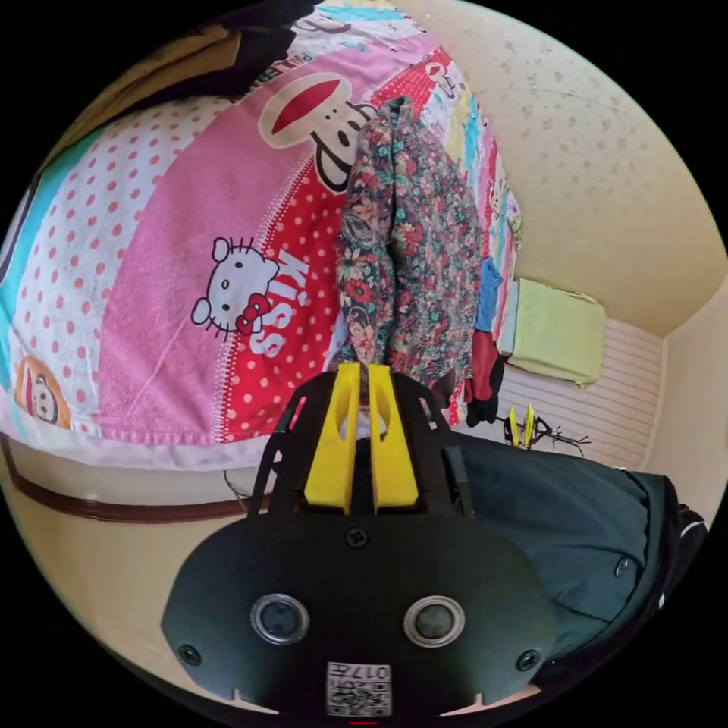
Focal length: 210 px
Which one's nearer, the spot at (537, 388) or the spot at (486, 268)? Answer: spot at (486, 268)
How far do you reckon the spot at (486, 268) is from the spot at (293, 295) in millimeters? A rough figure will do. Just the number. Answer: 685
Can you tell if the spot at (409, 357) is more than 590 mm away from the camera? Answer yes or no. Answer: No.
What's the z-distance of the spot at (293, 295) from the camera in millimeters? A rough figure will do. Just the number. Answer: 179
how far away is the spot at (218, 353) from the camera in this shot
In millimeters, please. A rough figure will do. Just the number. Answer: 142
